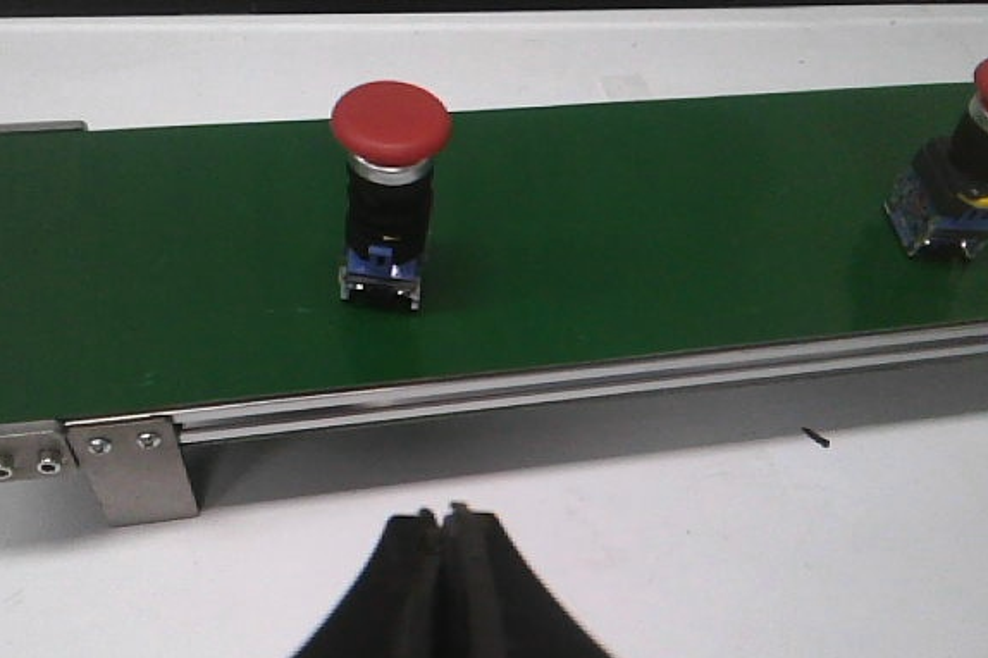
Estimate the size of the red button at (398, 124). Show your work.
Real span ≈ 3.8 cm
Endpoints: (333, 124), (451, 124)
Span in pixels = 451 - 333 = 118 px
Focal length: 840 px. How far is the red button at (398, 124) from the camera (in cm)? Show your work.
Distance from the camera = focal length × real span / span in pixels = 840 × 3.8 / 118 = 27.1 cm
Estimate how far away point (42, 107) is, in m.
0.478
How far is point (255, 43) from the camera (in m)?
0.531
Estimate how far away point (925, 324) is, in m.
0.336
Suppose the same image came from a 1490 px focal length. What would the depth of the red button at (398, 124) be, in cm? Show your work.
Distance from the camera = focal length × real span / span in pixels = 1490 × 3.8 / 118 = 48.0 cm
